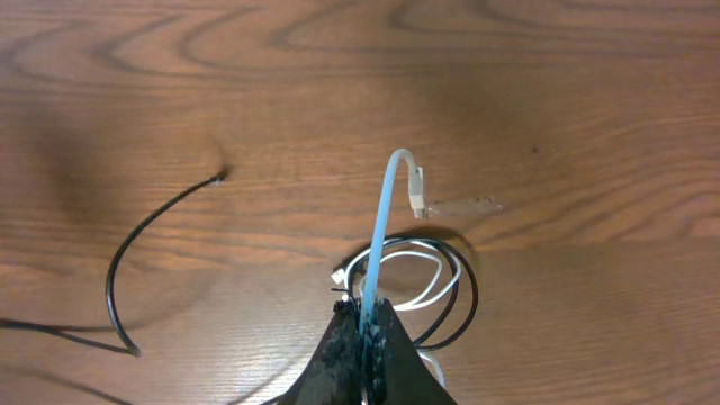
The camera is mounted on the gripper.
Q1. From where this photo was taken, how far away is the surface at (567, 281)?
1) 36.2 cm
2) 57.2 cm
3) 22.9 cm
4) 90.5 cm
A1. 1) 36.2 cm

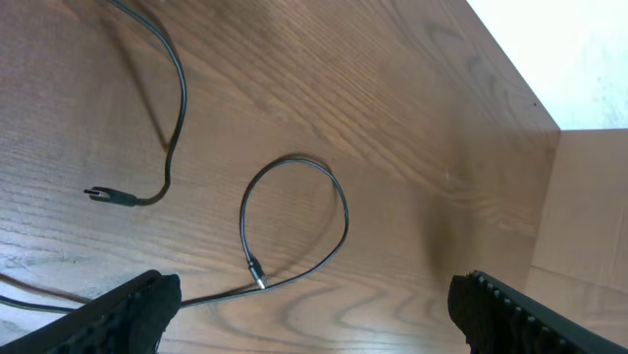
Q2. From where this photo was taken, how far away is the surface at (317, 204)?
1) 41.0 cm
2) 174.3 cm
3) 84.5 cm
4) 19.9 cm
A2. 1) 41.0 cm

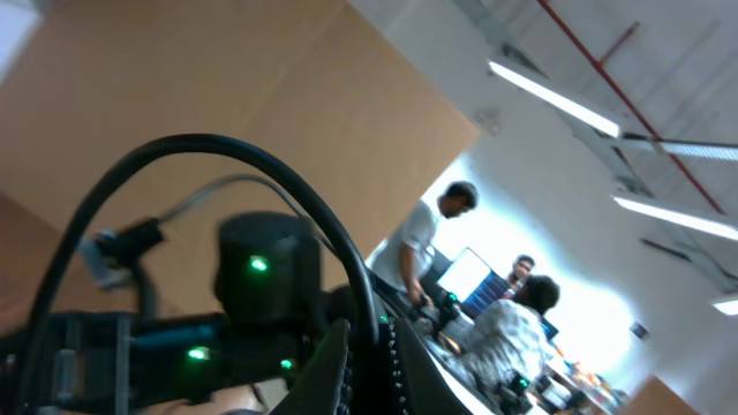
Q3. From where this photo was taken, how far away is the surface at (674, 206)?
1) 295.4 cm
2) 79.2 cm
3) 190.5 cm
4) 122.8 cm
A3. 1) 295.4 cm

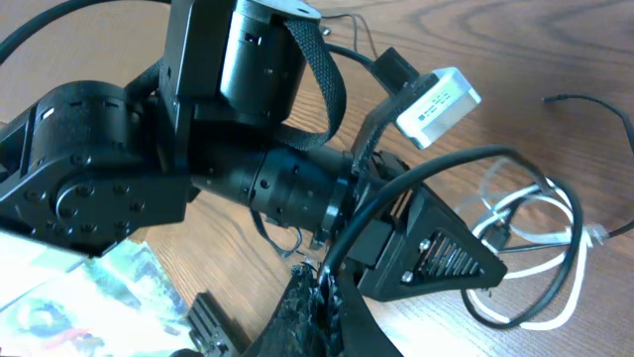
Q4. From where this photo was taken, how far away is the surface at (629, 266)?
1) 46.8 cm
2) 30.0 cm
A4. 2) 30.0 cm

